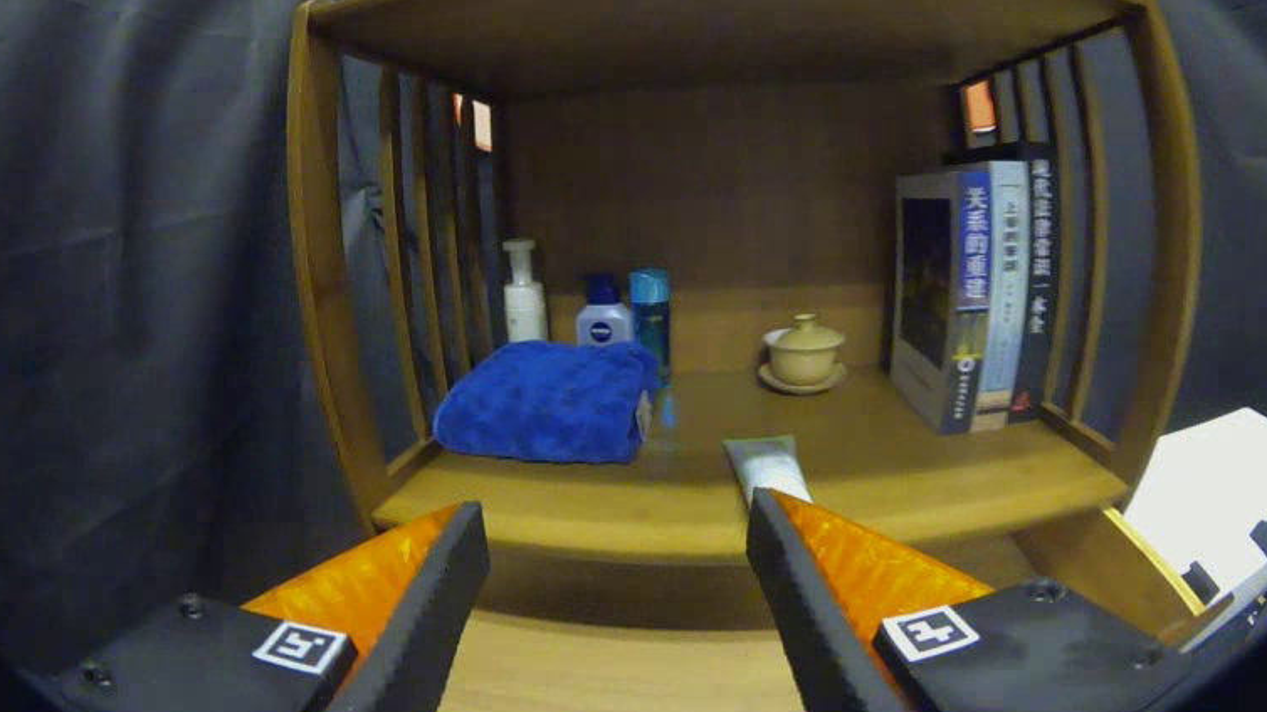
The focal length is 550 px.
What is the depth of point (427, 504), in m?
0.372
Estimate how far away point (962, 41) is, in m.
0.372
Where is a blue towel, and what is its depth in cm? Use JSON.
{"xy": [543, 407], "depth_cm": 45.0}
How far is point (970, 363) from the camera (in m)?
0.398
